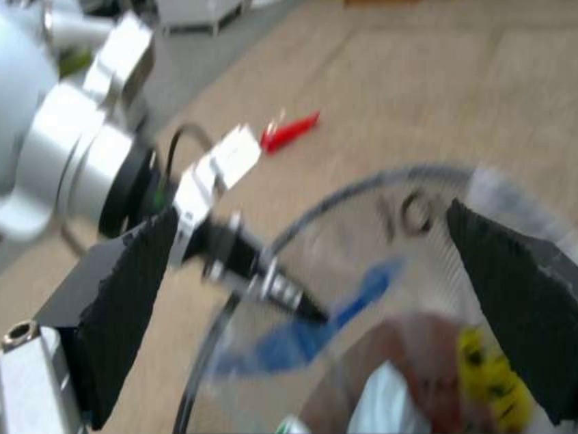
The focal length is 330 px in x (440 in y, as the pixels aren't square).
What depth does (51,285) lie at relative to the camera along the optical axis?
1.011 m

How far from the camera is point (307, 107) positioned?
1.335 metres

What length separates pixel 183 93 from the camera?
174.5 cm

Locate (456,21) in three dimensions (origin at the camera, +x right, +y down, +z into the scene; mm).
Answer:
(761, -665, 1511)

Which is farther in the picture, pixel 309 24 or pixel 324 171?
pixel 309 24

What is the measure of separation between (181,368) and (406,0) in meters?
1.693

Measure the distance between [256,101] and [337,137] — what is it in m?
0.486

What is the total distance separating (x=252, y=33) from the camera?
6.922 feet

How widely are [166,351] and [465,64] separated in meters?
1.254

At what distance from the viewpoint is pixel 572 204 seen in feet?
2.466

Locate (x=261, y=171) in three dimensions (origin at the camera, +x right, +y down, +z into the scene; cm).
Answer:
(-9.2, -11.6, 113.0)

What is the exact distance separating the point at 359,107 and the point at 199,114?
73.7 cm

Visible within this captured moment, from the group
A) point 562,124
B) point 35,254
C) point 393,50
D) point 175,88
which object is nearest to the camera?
point 562,124

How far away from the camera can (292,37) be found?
189.3cm

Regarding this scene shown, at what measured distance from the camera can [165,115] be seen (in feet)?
5.304

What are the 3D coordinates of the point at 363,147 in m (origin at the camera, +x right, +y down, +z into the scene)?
(0.240, -0.167, 1.078)

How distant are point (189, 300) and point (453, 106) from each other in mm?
942

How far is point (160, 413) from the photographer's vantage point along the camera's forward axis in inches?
26.32

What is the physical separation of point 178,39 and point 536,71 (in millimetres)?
2222

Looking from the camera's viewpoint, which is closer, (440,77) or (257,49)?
(440,77)

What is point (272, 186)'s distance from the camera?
106.8cm

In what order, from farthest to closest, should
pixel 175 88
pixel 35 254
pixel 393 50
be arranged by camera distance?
1. pixel 175 88
2. pixel 393 50
3. pixel 35 254

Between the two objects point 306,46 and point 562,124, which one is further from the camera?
point 306,46
